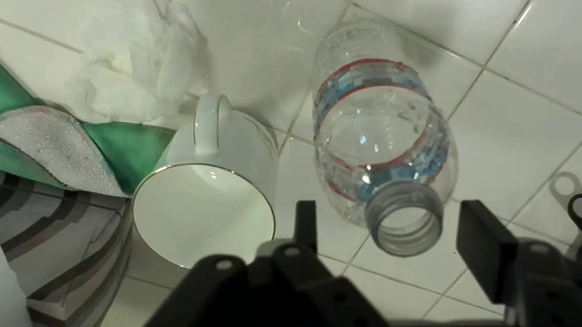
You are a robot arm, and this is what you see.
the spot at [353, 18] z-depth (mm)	303
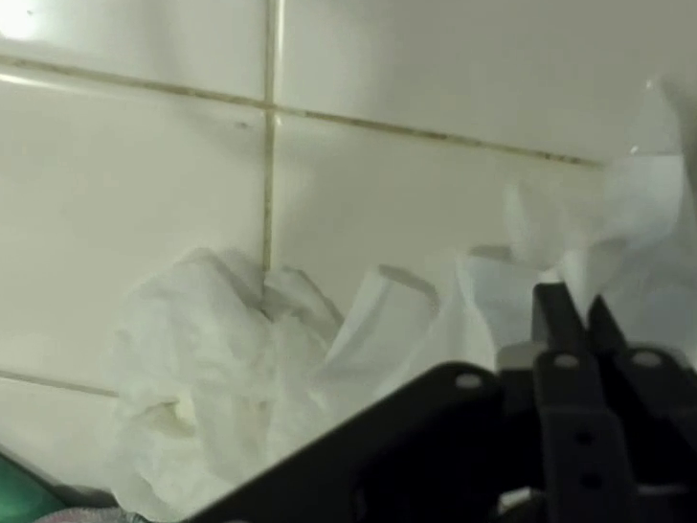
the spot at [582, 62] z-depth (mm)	163
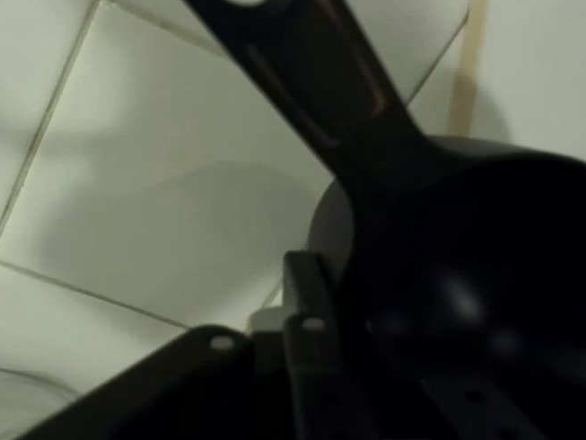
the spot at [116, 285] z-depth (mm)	260
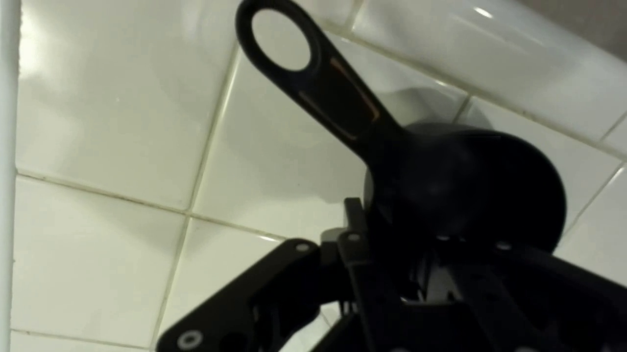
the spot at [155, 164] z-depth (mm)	177
